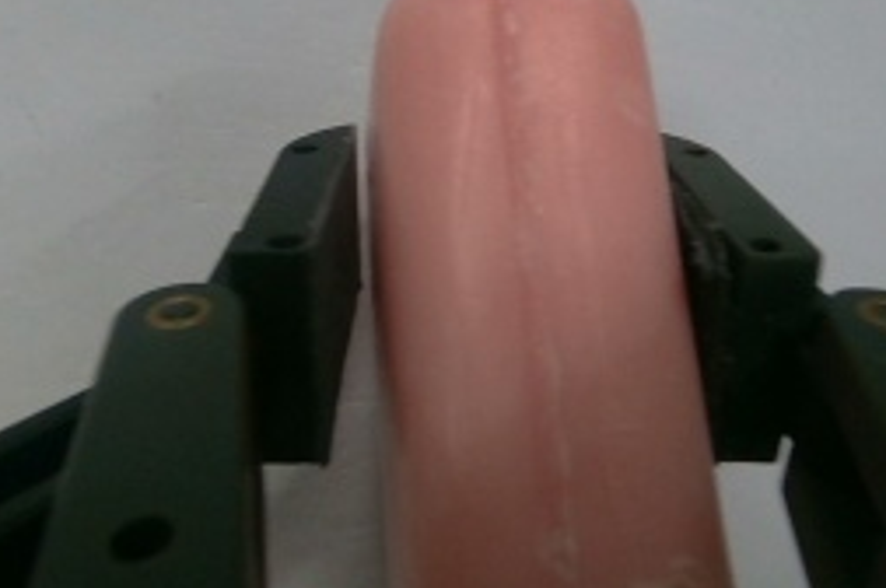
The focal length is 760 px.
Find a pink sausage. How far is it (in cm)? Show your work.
Position in the image: (555, 533)
Edge pixels: (380, 302), (681, 286)
Apparent size = sqrt((681 - 380)^2 + (302 - 286)^2) = 301 px
Actual size ≈ 2.7 cm
Depth = focal length * actual size / apparent size = 760 * 2.7 / 301 = 6.8 cm
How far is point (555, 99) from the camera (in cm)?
7.5
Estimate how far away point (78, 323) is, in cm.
11.5
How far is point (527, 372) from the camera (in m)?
0.07
